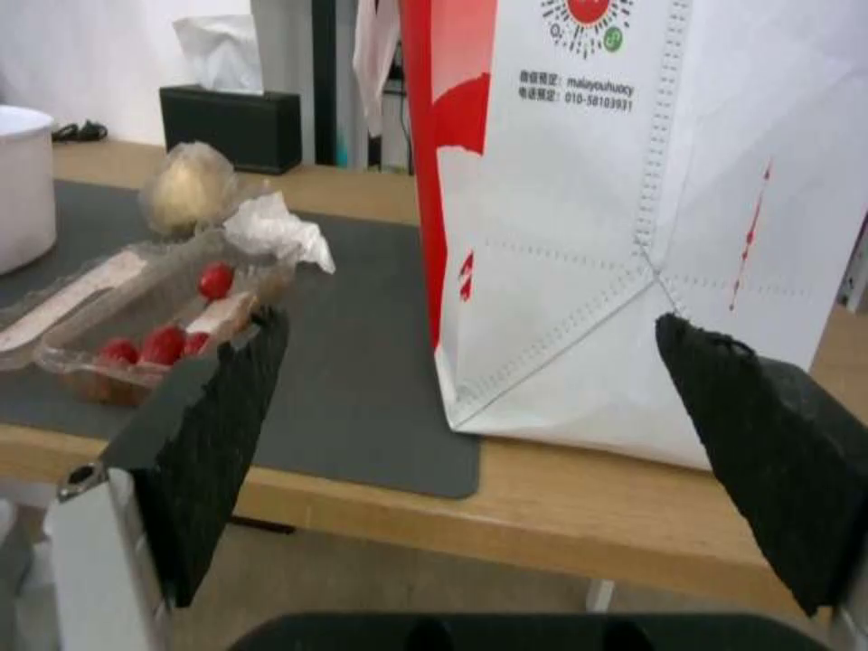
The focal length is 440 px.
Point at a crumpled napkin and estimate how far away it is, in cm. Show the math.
Location: (276, 231)
Opposite edges: (230, 216), (324, 237)
Apparent span = sqrt((324 - 230)^2 + (237 - 216)^2) = 96 px
Actual span: about 9.7 cm
Depth = focal length * actual span / apparent span = 440 * 9.7 / 96 = 44.5 cm
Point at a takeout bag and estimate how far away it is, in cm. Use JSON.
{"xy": [651, 226], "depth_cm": 23.4}
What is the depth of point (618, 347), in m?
0.255
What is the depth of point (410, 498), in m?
0.255
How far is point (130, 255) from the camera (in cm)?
40.1
